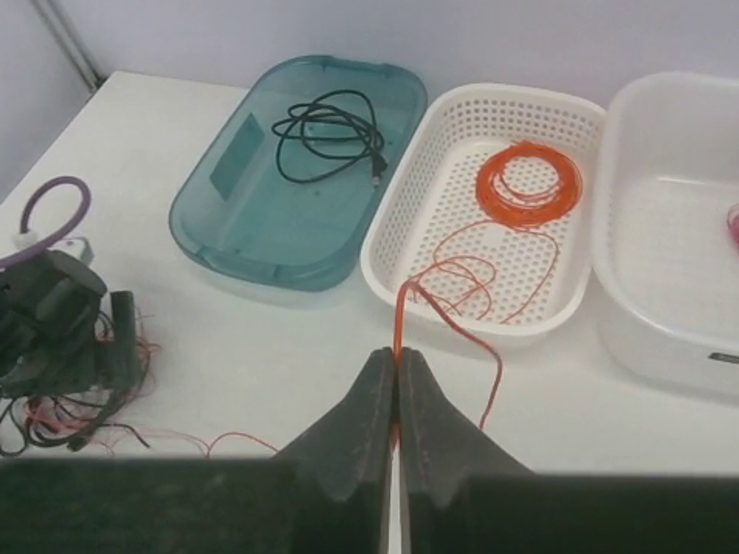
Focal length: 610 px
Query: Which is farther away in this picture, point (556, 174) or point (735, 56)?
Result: Point (556, 174).
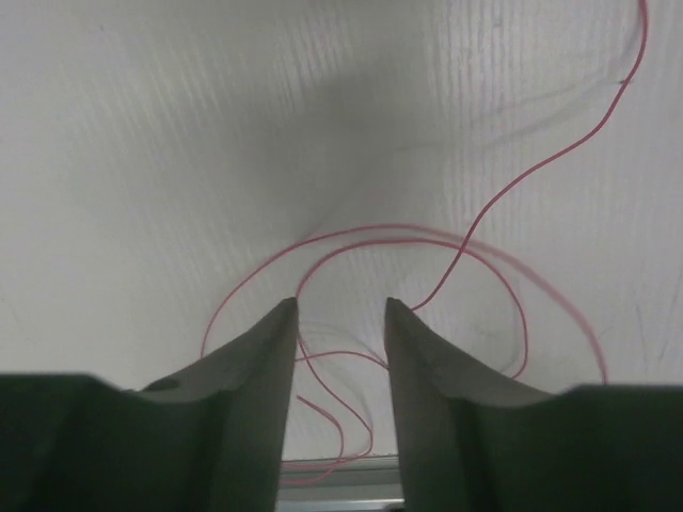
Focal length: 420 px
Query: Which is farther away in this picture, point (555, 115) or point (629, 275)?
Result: Point (629, 275).
